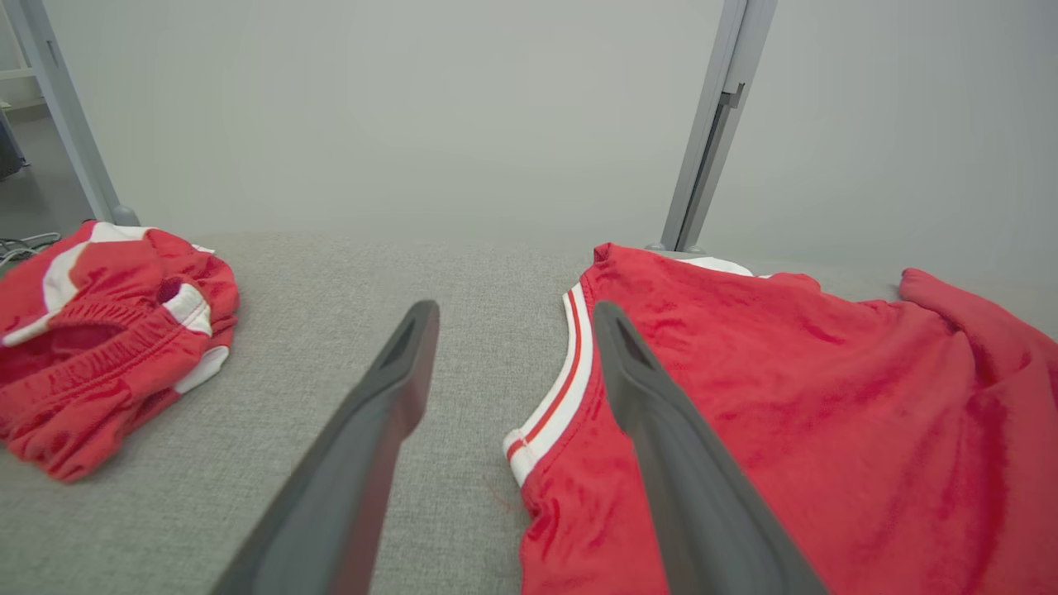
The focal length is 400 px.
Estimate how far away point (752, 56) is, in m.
0.55
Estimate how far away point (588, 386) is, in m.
0.22
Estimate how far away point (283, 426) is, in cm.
19.5
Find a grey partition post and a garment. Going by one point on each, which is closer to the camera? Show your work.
Grey partition post: pixel (722, 79), depth ≈ 56.9 cm
Garment: pixel (876, 402), depth ≈ 21.4 cm
Compare the depths: 21.4 < 56.9
Answer: garment
